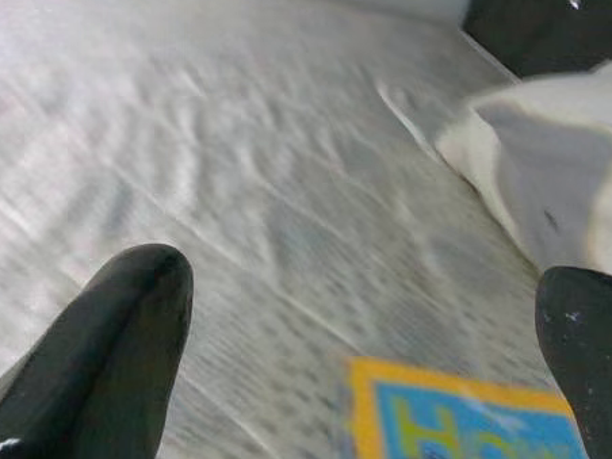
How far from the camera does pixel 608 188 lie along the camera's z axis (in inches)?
15.94

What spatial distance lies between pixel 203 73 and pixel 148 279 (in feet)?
2.215

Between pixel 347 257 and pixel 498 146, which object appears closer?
pixel 347 257

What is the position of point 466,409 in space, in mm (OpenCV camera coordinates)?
(99, 111, 331)

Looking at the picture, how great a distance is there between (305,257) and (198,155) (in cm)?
17.2

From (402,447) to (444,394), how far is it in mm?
54

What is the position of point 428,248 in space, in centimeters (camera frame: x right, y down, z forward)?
(11.1, 1.7, 49.2)

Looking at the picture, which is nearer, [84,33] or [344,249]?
[344,249]

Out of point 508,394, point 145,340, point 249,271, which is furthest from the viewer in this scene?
point 249,271

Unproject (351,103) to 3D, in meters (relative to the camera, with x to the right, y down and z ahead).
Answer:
(0.064, -0.173, 0.761)

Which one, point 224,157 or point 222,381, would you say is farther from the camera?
point 224,157

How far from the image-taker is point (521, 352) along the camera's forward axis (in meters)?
0.396

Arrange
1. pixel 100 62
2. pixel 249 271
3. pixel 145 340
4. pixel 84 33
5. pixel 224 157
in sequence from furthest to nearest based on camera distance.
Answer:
1. pixel 84 33
2. pixel 100 62
3. pixel 224 157
4. pixel 249 271
5. pixel 145 340

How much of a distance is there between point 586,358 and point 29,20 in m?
0.824

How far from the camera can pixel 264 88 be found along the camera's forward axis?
729 millimetres

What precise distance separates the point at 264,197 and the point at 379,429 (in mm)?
253

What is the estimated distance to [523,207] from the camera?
496 mm

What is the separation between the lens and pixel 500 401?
34.3 centimetres

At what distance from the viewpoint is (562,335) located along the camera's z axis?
0.301 ft

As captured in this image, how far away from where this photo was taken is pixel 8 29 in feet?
2.289

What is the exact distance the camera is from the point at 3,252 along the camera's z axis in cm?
36.5

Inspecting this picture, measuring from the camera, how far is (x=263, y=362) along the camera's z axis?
0.332 m

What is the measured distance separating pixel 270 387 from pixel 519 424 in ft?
0.509
